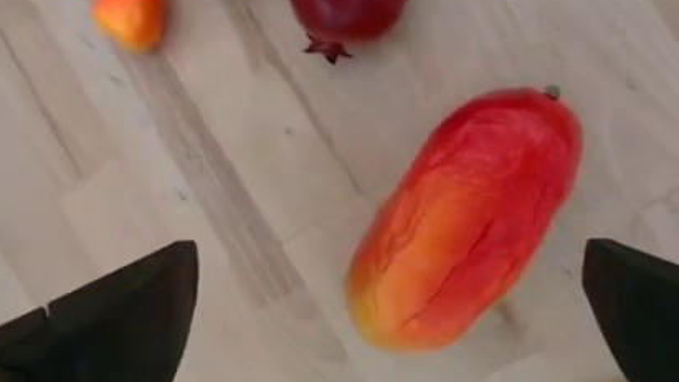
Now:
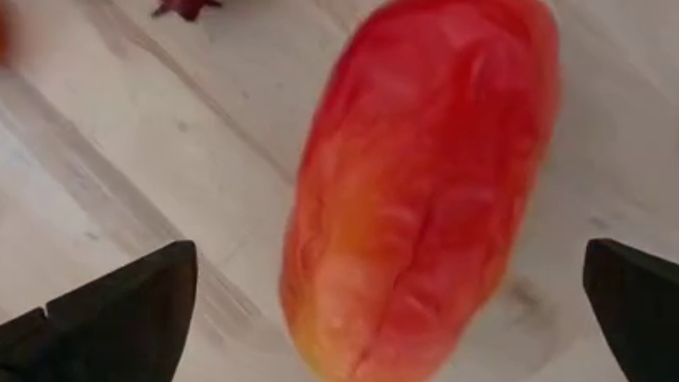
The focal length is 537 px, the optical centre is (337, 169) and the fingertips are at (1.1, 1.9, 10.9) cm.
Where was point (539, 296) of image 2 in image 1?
[515, 314]
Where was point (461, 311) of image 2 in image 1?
[486, 300]
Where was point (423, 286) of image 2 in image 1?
[469, 276]
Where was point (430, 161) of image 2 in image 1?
[495, 201]
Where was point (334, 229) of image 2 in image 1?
[419, 227]
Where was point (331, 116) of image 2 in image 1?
[435, 157]
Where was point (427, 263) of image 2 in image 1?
[475, 262]
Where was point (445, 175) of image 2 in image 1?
[503, 211]
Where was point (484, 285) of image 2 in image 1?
[504, 285]
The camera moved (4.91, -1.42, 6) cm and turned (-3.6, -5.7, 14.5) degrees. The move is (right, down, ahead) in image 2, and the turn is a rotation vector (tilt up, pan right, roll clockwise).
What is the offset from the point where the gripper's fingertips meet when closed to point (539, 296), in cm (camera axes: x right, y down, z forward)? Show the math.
In image 1: (515, 314)
Lens distortion: small
Without the rotation = (515, 314) rotated by (3.6, 5.7, -14.5) degrees = (601, 227)
Disparity in y = 227 - 296 = -69 px
Pixels from centre = 227 - 169 = 58 px
Depth = (focal length * move down - pixels from centre * move ahead) / disparity = (537 * (-1.42) - 58 * 6) / (-69) = (-762.54 - 348) / (-69) = -1110.54 / (-69) = 16.1 cm
Right of the camera = (x - centre x) * depth / focal length = (539 - 337) * 16.1 / 537 = 6.1 cm
Down from the camera = (y - centre y) * depth / focal length = (296 - 169) * 16.1 / 537 = 3.8 cm
Offset = (right, down, depth) - fingertips = (6.1, 3.8, 16.1) - (1.1, 1.9, 10.9) = (5.0, 1.9, 5.2) cm
Between the fingers? no
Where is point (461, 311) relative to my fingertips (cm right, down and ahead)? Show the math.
In image 1: (486, 300)
Lens distortion: small
Without the rotation = (486, 300) rotated by (3.6, 5.7, -14.5) degrees = (568, 220)
Disparity in x = 568 - 461 = 107 px
Pixels from centre = 568 - 337 = 231 px
Depth = (focal length * move right - pixels from centre * move ahead) / disparity = (537 * 4.91 - 231 * 6) / 107 = (2636.67 - 1386) / 107 = 1250.67 / 107 = 11.7 cm
Right of the camera = (x - centre x) * depth / focal length = (461 - 337) * 11.7 / 537 = 2.7 cm
Down from the camera = (y - centre y) * depth / focal length = (311 - 169) * 11.7 / 537 = 3.1 cm
Offset = (right, down, depth) - fingertips = (2.7, 3.1, 11.7) - (1.1, 1.9, 10.9) = (1.6, 1.2, 0.8) cm
Between the fingers? maybe
